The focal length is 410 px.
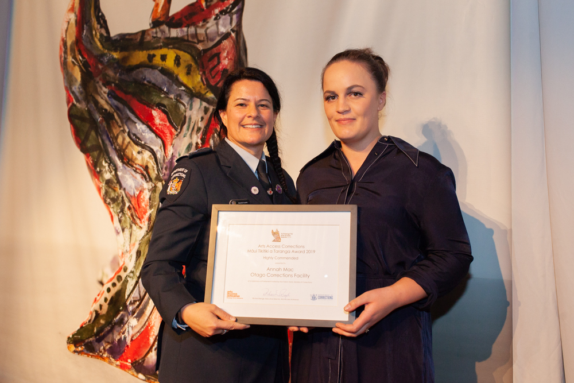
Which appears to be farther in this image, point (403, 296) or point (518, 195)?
point (518, 195)

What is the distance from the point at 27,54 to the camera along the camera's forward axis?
3.23 m

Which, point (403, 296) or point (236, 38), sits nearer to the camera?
point (403, 296)

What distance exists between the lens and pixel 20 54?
3.26 m

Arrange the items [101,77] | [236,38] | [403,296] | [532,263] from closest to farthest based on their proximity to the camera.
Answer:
[403,296] → [532,263] → [236,38] → [101,77]

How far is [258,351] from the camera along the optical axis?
55.4 inches

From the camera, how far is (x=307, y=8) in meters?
2.27

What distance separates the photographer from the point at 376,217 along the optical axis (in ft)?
4.24

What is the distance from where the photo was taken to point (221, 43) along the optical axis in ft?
8.09

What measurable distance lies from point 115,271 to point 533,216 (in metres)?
2.48

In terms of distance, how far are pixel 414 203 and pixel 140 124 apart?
207 centimetres

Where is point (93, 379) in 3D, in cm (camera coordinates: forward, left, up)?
(282, 134, -130)

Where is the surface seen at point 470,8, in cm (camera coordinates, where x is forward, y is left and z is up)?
(190, -86, 85)

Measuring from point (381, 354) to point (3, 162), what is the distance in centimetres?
343

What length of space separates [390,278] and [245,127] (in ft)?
2.62

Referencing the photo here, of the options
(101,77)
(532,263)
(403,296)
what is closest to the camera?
(403,296)

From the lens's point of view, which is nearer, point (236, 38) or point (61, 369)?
point (236, 38)

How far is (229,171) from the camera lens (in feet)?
4.90

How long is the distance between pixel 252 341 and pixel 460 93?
4.73 feet

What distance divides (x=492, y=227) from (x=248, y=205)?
118 centimetres

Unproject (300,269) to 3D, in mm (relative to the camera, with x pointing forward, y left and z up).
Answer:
(1220, -40, -234)

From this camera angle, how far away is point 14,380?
3.16m

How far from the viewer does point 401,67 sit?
79.6 inches
